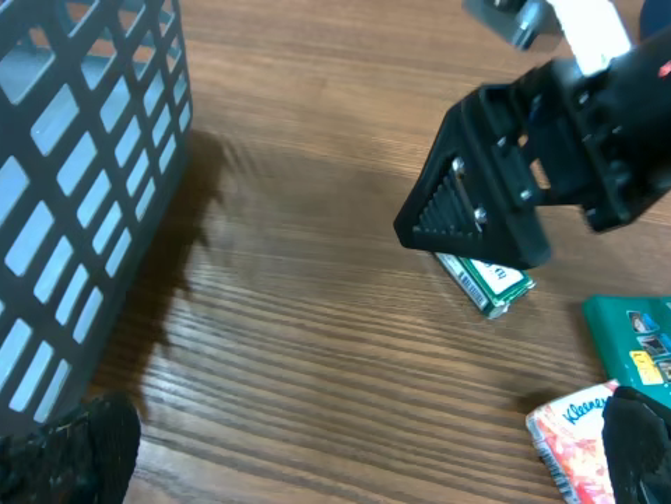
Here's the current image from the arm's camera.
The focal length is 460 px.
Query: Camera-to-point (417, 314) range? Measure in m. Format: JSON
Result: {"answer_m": 0.287}
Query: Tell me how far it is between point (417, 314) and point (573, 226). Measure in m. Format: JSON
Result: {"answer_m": 0.148}
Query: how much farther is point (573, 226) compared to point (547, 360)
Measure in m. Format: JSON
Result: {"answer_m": 0.058}
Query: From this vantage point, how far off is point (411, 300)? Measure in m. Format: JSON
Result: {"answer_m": 0.292}
